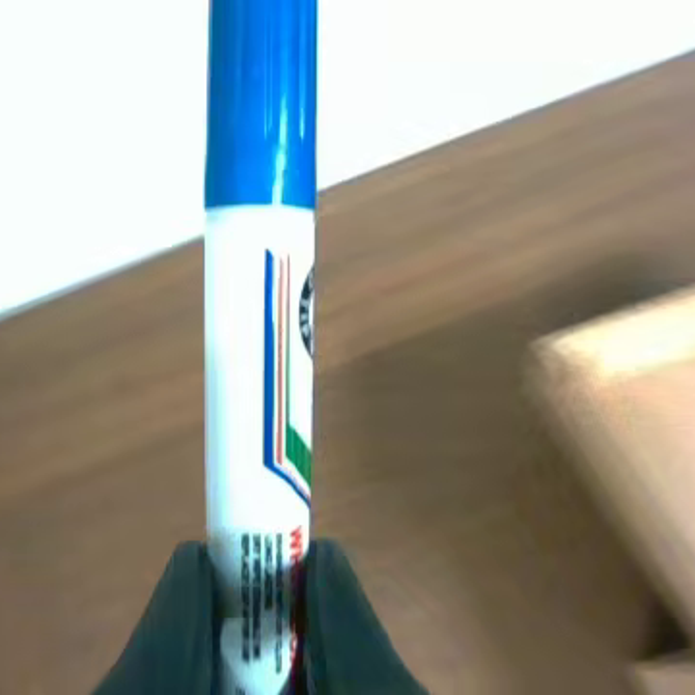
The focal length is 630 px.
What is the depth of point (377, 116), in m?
0.466
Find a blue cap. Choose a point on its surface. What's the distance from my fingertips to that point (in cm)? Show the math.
Where the fingertips would meet: pixel (259, 570), depth ≈ 9.5 cm
Blue cap: pixel (261, 29), depth ≈ 7.6 cm
Forward = object depth - fingertip depth = 7.6 - 9.5 = -1.9 cm
Right of the fingertips ≈ 0.0 cm
Down from the fingertips ≈ -7.2 cm
Distance = √(forward² + right² + down²) = √((-1.9)² + 0.0² + (-7.2)²) = 7.4 cm
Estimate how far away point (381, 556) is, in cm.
36.8
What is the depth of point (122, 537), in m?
0.401
